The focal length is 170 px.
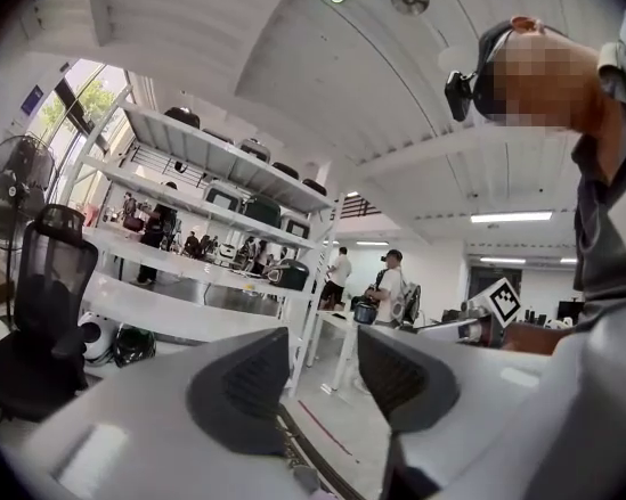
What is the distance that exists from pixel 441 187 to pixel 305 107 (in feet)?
7.390

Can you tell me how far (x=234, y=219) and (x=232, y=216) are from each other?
0.067ft

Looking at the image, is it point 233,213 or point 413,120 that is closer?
point 233,213

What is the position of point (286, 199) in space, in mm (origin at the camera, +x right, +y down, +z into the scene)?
(-271, -513, 1708)

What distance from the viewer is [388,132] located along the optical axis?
5.300 ft

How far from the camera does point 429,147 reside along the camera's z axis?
1.432 m

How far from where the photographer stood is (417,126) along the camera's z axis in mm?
1377

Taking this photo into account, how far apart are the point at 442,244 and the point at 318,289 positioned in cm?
422.1

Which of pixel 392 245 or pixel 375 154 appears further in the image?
pixel 392 245

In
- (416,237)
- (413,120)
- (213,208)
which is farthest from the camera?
(416,237)

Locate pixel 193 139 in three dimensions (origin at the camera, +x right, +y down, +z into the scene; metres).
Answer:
(-0.841, -0.759, 0.936)

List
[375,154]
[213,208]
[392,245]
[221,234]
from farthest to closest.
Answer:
[221,234], [392,245], [375,154], [213,208]

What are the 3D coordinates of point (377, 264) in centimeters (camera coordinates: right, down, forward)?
(199.9, 46.5, 505.2)

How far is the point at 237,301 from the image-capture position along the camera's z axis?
10.835 ft

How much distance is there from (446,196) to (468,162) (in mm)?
920

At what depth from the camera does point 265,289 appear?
120.1 centimetres

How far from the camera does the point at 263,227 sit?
115.9 centimetres

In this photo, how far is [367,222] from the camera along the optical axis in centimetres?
455.7

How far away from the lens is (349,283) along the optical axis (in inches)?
217.68

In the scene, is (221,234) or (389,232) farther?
(221,234)

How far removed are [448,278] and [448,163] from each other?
10.178ft

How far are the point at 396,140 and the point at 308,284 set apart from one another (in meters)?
1.914

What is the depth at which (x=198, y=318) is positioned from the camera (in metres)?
1.169
